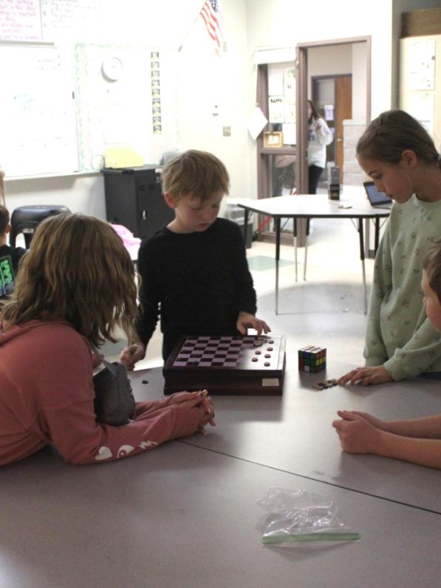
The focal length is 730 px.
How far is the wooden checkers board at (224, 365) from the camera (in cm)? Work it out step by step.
Endpoints: (163, 366), (285, 366)
Physical size ≈ 29.1 cm
Size in pixels = 285 - 163 = 122 px
Depth = focal length × physical size / size in pixels = 730 × 29.1 / 122 = 174.1 cm
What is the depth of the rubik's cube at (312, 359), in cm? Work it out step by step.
Endpoints: (298, 359), (326, 359)
Physical size ≈ 7.3 cm
Size in pixels = 326 - 298 = 28 px
Depth = focal length × physical size / size in pixels = 730 × 7.3 / 28 = 190.3 cm
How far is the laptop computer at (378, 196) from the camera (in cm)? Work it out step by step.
Endpoints: (363, 182), (388, 207)
Physical size ≈ 25.2 cm
Size in pixels = √((388 - 363)² + (207 - 182)²) = 35 px
Depth = focal length × physical size / size in pixels = 730 × 25.2 / 35 = 525.6 cm
